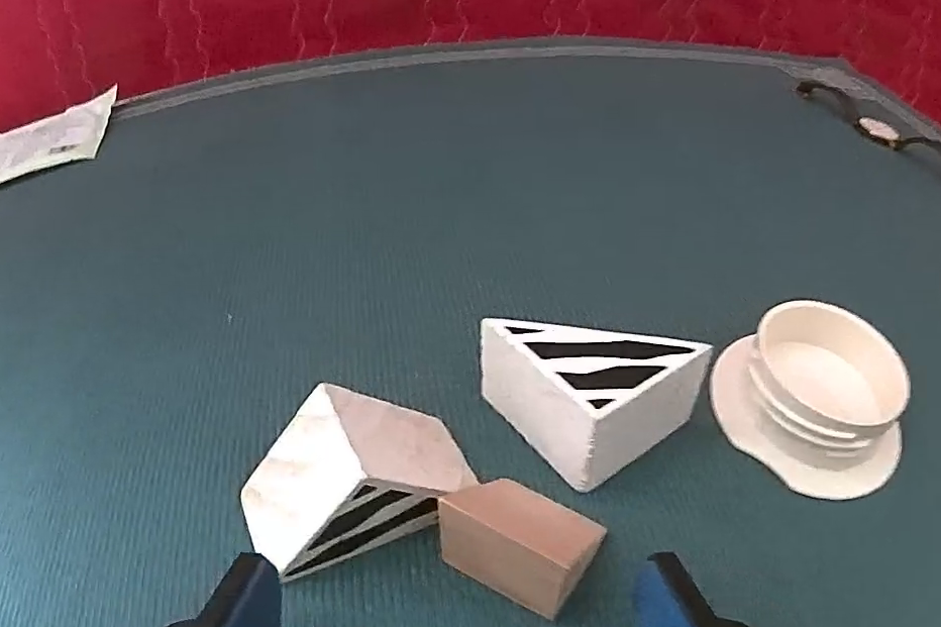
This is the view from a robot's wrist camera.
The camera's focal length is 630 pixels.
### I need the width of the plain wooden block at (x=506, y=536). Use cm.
Around 2.3 cm across.

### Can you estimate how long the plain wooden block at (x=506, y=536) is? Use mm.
About 33 mm.

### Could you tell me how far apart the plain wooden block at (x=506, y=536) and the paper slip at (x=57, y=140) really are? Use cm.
My estimate is 40.0 cm.

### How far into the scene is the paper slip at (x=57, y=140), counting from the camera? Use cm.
Depth: 32.7 cm.

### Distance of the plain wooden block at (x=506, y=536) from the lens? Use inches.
Close to 4.8 in.

